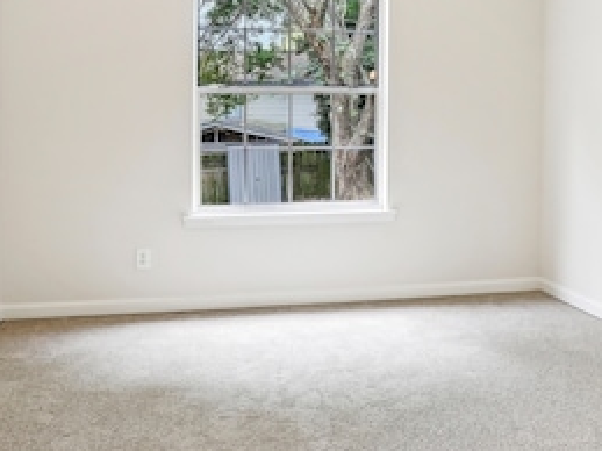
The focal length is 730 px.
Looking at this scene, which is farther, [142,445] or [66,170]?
[66,170]

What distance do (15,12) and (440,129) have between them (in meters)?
2.57

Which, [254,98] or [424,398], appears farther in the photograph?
[254,98]

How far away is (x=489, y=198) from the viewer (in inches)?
186

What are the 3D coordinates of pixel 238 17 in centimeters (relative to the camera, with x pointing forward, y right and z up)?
(453, -38, 130)

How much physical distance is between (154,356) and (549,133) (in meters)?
2.76

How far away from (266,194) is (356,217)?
60 centimetres

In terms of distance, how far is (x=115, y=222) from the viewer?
4.42 m

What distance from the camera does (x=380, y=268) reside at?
469cm

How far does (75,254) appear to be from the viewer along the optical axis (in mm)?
4419

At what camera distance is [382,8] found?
457 centimetres

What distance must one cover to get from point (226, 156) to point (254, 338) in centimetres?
124

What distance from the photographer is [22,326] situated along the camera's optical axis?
168 inches

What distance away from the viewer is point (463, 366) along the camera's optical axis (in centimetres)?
339

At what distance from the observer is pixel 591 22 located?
407cm

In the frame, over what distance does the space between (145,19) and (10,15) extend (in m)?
0.71

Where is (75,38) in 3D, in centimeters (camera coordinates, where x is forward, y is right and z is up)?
(425, -126, 107)

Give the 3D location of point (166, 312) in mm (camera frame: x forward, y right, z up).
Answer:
(4507, -769, -497)

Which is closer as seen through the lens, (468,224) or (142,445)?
(142,445)

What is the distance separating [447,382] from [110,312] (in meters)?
2.16

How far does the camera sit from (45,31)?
4.22 metres
